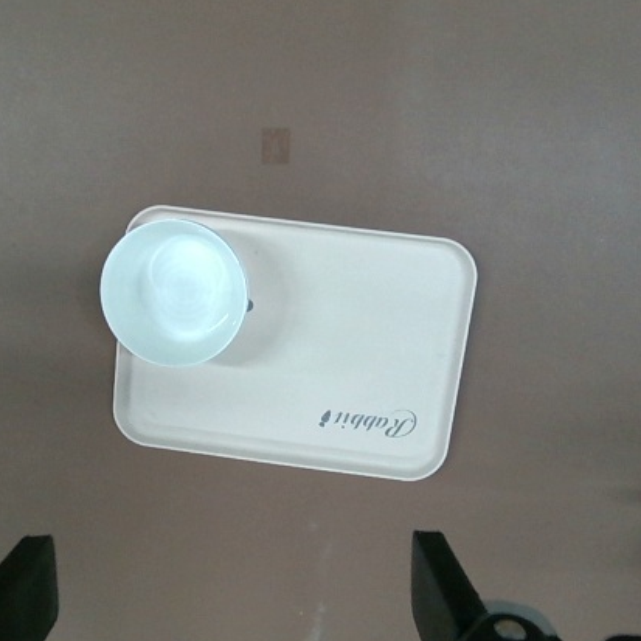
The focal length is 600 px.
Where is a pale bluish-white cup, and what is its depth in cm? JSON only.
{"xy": [174, 298], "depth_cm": 52.6}
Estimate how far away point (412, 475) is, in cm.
55.3
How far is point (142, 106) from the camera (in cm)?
51.6
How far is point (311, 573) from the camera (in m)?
0.577
